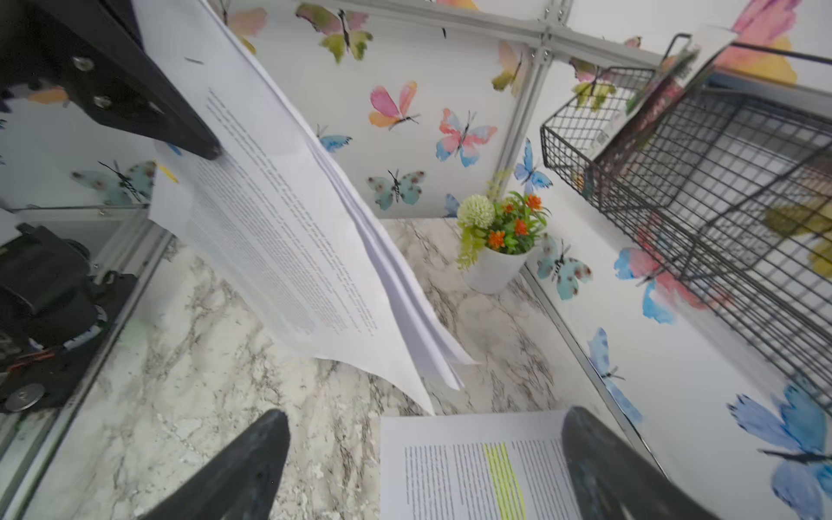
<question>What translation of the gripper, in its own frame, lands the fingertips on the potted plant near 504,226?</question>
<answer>Right: 143 millimeters, down: 89 millimeters, forward: 407 millimeters</answer>
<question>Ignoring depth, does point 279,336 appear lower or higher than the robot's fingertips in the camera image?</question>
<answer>Higher</answer>
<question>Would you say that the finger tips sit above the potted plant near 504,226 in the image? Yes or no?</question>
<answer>No</answer>
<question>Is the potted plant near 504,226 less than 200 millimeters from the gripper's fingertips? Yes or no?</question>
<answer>No</answer>
